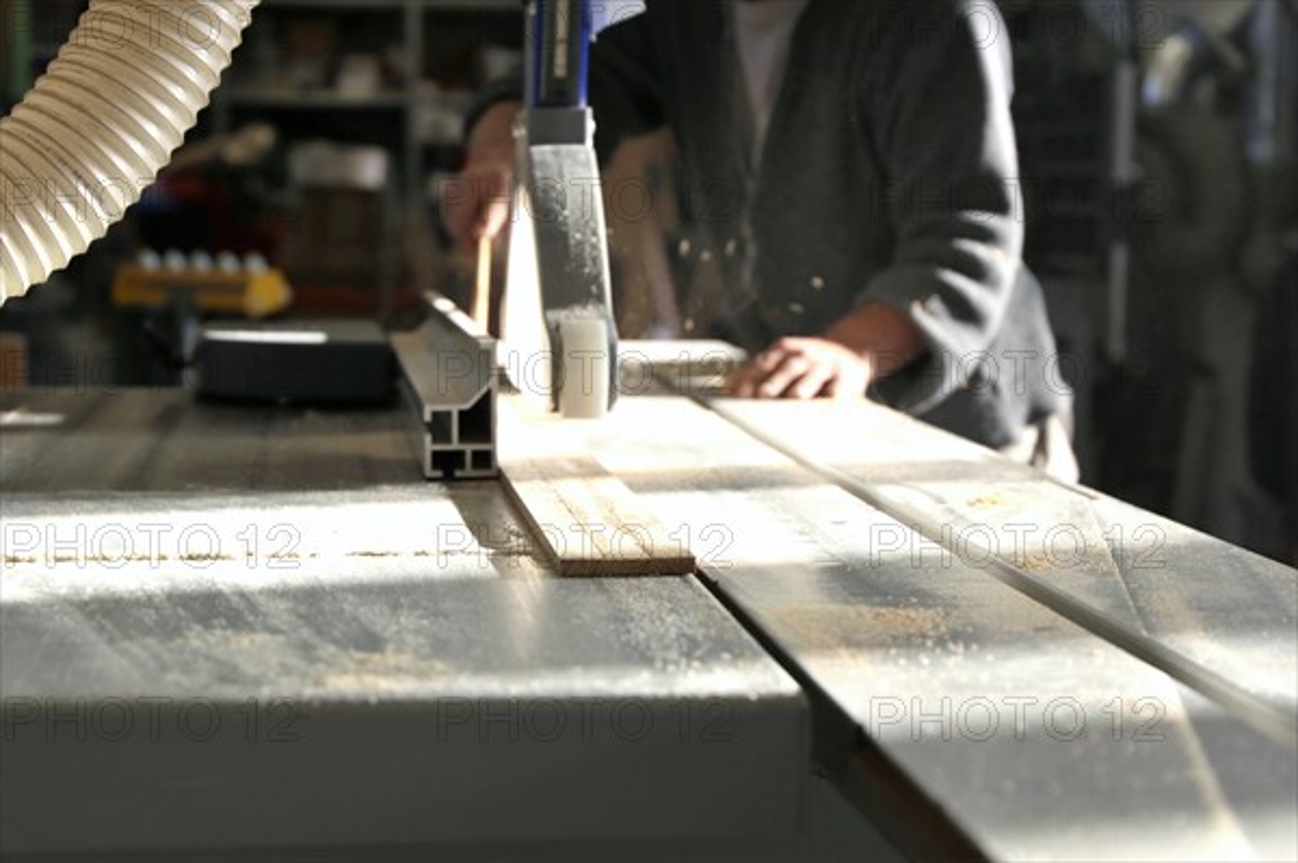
What's the extra depth of point (78, 204) beyond point (554, 688) (m)?
0.34 m

Find the distance between the wooden plank at (580, 500) and point (78, 204). (in m)
0.38 m

Estimate how far from the lens the wooden plank at (580, 500) is. (in m)
1.75 m

